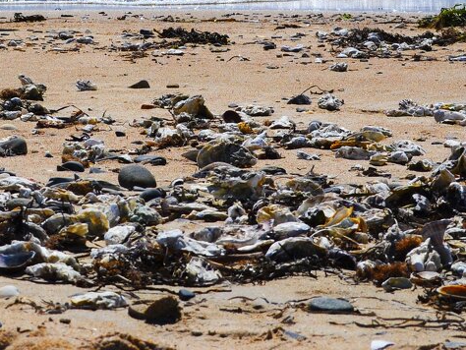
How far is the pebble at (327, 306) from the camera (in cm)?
839.8
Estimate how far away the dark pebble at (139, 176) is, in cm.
1150.8
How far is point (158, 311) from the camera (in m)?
8.266
